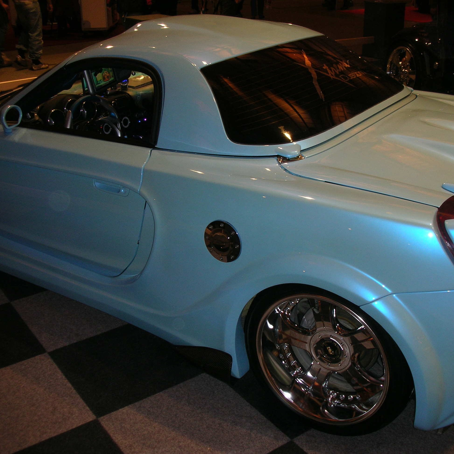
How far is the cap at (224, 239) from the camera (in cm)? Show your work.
Opposite edges: (222, 221), (222, 262)
True size ≈ 14.4 cm
Size in the image = 262 − 221 = 41 px
Focal length ≈ 610 px
Distance = focal length × true size ÷ size in the image = 610 × 14.4 ÷ 41 = 214.2 cm
